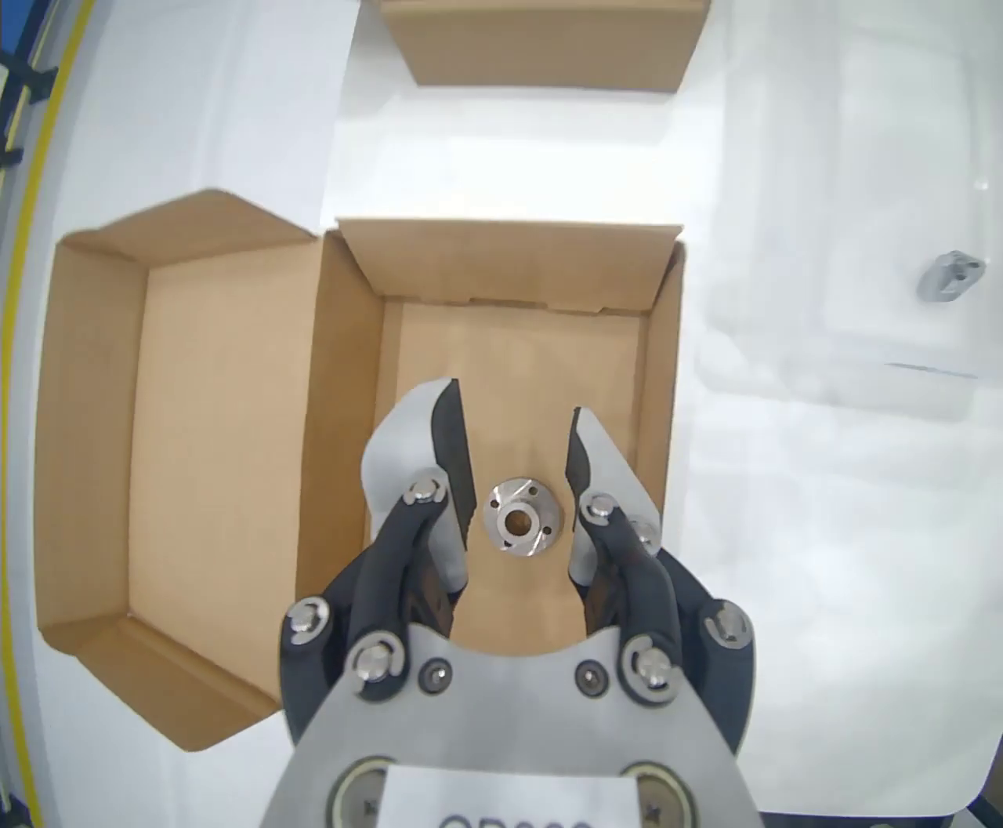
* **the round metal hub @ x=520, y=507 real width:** 0.055 meters
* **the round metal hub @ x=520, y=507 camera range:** 0.259 meters
